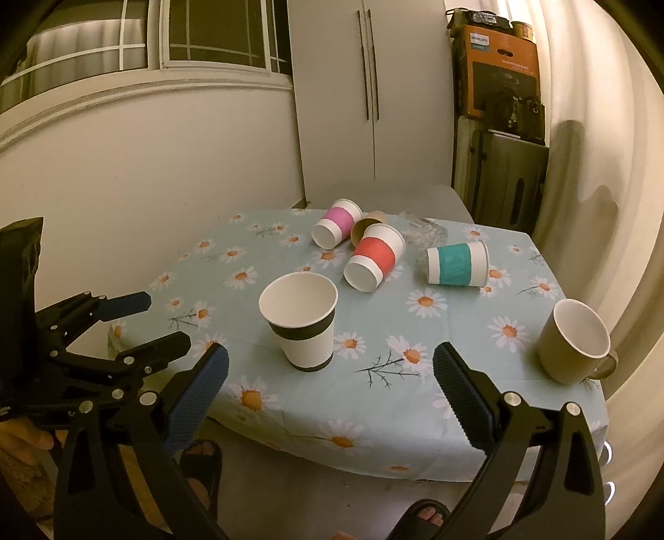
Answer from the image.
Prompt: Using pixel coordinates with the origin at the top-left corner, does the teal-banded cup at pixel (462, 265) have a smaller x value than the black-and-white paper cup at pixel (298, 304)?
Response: No.

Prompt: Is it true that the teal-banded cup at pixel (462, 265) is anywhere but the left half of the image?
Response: Yes.

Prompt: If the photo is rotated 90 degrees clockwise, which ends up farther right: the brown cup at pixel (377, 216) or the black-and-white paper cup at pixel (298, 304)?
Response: The brown cup.

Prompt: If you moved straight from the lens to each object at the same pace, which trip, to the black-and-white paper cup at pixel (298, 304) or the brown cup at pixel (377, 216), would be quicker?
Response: The black-and-white paper cup.

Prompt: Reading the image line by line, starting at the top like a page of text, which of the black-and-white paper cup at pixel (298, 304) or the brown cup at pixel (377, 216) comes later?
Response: The black-and-white paper cup.

